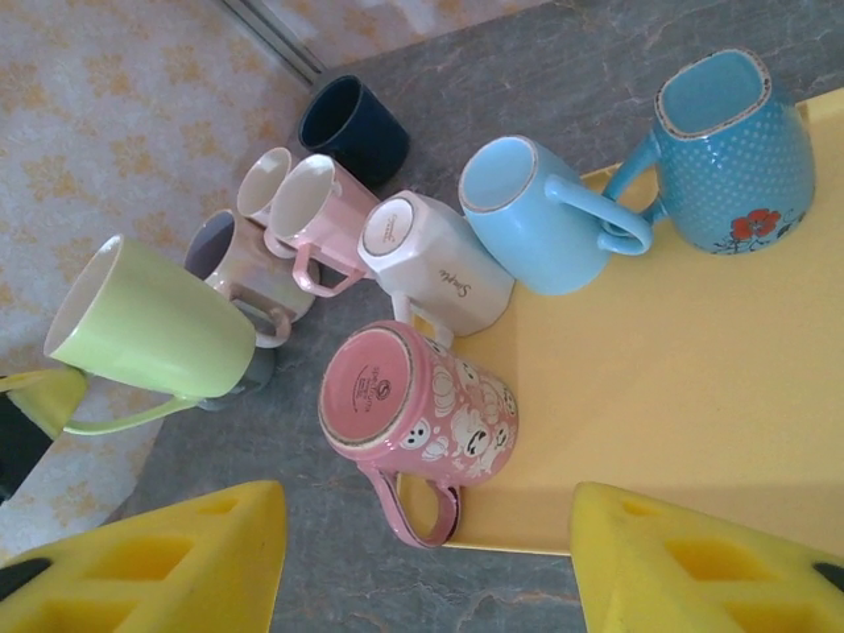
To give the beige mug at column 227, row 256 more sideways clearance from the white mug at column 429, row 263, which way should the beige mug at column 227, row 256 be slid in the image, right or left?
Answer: left
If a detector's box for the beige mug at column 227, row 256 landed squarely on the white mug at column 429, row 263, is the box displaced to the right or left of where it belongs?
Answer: right
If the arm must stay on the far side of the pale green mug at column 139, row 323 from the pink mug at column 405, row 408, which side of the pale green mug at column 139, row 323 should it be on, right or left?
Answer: left
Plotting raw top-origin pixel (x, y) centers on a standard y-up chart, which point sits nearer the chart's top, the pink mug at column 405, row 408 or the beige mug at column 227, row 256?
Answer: the pink mug
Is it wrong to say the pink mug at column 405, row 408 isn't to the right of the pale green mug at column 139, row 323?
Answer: yes
